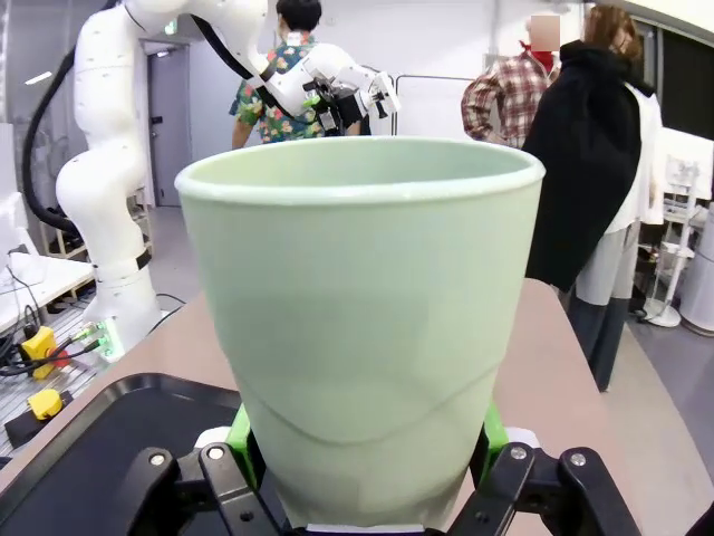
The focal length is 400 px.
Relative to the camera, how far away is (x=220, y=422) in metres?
0.368

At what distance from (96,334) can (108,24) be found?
21.87 inches

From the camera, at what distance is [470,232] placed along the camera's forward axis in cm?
6.0

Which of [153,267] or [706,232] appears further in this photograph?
[153,267]

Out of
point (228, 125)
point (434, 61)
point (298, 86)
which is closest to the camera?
point (298, 86)

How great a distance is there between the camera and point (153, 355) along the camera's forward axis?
1.553 ft

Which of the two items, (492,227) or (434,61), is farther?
(434,61)

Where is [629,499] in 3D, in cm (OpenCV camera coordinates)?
(24.2, 19.4, 26.6)

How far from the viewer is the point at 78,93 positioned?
1.620ft

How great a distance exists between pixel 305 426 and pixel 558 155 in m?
1.394

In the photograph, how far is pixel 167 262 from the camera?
3.116 metres

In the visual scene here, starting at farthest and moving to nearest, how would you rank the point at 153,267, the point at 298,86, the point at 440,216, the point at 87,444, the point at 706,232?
the point at 153,267
the point at 706,232
the point at 298,86
the point at 87,444
the point at 440,216

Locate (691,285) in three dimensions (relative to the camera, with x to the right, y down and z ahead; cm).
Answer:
(222.3, 1.7, 206.0)

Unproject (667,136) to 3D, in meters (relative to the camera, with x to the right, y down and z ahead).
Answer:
(1.920, -0.908, 1.877)

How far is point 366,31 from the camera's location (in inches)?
134.12

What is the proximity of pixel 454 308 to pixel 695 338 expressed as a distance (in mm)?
2923

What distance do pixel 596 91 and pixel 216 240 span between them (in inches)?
61.43

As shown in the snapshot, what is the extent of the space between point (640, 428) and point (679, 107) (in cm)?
352.7

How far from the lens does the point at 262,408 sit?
0.085 metres

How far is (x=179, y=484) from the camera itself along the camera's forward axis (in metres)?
0.090

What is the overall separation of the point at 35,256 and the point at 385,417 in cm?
126.6

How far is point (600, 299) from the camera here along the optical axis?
1.376 m
